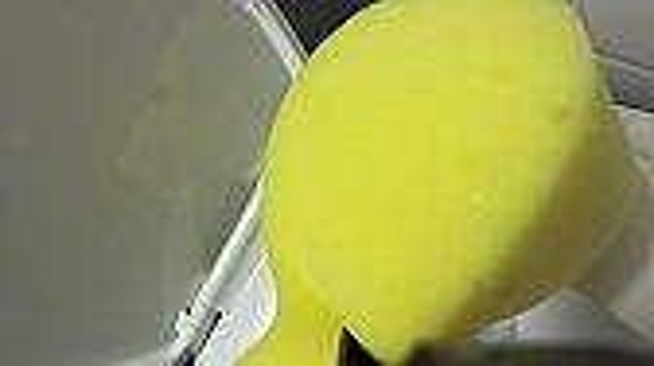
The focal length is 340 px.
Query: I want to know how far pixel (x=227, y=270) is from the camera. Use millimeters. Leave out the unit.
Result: 293
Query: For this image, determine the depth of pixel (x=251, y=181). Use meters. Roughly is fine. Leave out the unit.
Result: 0.29
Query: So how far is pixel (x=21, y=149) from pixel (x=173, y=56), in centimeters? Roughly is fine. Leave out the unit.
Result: 11
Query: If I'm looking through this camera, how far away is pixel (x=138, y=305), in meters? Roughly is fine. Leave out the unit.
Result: 0.28
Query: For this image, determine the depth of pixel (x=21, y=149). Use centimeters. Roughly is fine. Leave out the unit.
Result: 20
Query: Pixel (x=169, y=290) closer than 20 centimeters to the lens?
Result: no
